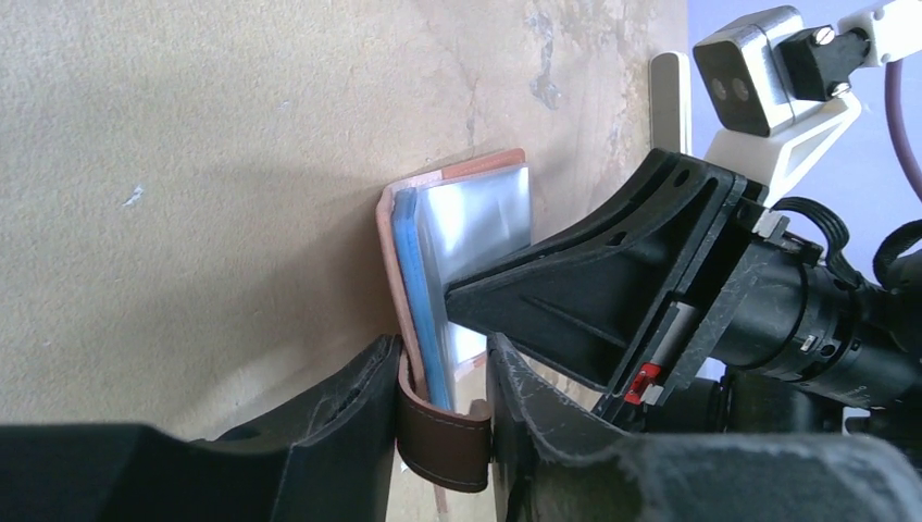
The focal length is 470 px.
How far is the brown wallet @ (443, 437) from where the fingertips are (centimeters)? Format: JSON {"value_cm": 3.6}
